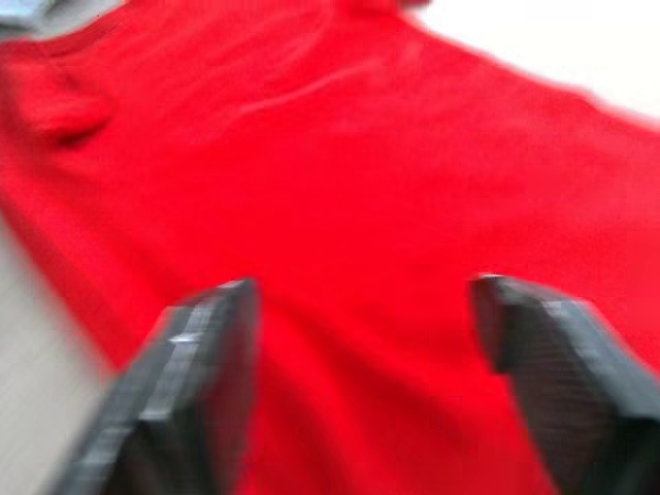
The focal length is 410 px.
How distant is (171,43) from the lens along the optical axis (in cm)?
29.4

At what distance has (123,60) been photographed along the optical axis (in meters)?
0.292

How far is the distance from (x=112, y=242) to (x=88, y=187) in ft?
0.170

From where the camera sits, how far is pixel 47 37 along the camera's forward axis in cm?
31.7

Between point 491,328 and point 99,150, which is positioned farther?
point 99,150

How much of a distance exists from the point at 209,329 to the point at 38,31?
38.3cm

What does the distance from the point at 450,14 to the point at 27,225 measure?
28.8 cm

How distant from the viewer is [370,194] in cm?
19.8

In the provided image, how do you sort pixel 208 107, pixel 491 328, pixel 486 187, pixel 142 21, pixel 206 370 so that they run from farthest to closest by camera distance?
pixel 142 21
pixel 208 107
pixel 486 187
pixel 491 328
pixel 206 370

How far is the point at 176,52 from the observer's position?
288mm

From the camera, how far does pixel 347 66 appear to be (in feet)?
0.841

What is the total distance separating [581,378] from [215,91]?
25.6cm

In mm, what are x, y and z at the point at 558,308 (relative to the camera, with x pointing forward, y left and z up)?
(71, -41, -11)

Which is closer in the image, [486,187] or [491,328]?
[491,328]

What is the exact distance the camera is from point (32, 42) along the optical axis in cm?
31.5

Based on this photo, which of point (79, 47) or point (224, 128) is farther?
point (79, 47)

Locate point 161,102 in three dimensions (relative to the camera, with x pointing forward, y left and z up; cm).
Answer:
(25.8, 10.9, 9.3)

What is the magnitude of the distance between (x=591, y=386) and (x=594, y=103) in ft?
0.659

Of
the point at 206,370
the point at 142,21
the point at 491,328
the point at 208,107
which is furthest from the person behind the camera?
the point at 142,21

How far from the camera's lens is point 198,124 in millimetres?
241

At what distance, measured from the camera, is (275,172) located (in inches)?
8.42

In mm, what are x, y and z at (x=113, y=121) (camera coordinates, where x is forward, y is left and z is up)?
(254, 137, 80)

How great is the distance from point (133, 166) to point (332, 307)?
0.151m
